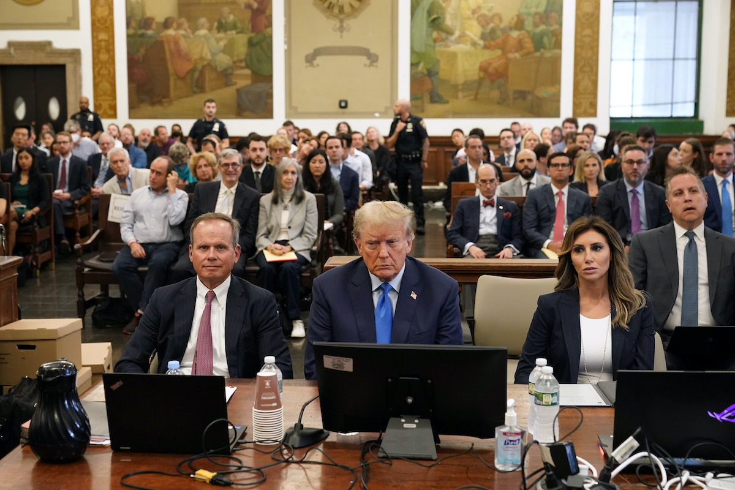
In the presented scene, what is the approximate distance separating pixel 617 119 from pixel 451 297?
42.8ft

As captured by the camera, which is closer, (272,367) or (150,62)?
(272,367)

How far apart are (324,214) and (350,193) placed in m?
1.83

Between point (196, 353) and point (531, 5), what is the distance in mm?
12674

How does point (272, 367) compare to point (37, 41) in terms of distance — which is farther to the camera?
point (37, 41)

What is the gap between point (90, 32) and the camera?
14.5 metres

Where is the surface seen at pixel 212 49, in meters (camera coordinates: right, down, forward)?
(-2.95, -3.72, 14.48)

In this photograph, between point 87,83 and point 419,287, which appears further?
point 87,83

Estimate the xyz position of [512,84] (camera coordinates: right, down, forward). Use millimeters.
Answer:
(2738, -3015, 14297)

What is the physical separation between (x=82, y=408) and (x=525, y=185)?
5.85 m

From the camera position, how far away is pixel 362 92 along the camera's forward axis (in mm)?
14484

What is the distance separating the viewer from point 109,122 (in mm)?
14586

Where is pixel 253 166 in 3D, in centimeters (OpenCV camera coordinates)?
(-109, -75, 730)

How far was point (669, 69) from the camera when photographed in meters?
14.7

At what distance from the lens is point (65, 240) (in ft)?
30.0

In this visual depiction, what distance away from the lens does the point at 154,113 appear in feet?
48.0

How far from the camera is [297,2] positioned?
14.2 meters

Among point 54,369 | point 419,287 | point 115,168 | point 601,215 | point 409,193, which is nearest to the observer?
point 54,369

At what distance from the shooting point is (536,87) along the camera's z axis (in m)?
14.2

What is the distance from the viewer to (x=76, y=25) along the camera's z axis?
47.4 feet

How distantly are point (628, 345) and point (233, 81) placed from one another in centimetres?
1264

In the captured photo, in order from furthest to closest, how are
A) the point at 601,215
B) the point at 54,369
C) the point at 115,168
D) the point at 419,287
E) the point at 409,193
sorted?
the point at 409,193, the point at 115,168, the point at 601,215, the point at 419,287, the point at 54,369

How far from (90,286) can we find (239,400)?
17.9ft
